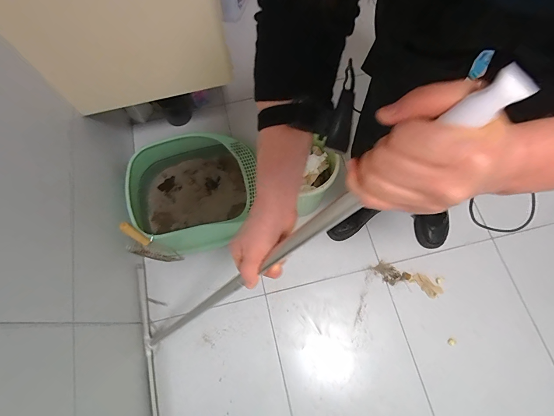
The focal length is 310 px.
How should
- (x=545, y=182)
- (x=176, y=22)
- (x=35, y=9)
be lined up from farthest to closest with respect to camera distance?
(x=176, y=22)
(x=35, y=9)
(x=545, y=182)

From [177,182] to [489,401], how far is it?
1.25 meters

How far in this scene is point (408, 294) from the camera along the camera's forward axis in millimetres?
1014

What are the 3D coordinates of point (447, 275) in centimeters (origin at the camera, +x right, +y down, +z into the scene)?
(56.8, 22.6, 102.8)

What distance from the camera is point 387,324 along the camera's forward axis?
988 millimetres

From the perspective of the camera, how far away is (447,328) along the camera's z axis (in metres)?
0.99

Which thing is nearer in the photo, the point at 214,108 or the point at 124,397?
the point at 124,397

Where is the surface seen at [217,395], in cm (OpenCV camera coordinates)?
(-17.7, 55.9, 91.9)

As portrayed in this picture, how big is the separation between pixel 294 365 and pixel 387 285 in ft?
1.29

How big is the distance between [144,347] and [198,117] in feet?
2.90

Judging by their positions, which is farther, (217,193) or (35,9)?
(217,193)

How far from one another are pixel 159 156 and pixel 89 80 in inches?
13.80

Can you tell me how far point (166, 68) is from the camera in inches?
33.15

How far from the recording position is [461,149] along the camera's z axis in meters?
0.18

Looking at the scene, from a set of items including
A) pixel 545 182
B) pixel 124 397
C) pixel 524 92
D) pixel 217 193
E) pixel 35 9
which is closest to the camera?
pixel 524 92

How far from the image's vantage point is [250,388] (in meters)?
0.93

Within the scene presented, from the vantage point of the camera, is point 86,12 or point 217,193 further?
point 217,193

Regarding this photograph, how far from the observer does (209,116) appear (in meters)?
1.30

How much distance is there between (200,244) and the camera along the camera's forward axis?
0.99 m

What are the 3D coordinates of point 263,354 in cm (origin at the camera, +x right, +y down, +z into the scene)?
(-4.1, 45.3, 95.3)

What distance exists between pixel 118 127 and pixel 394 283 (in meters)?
1.18

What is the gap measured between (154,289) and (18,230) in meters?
0.43

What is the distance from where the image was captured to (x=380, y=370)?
95.4cm
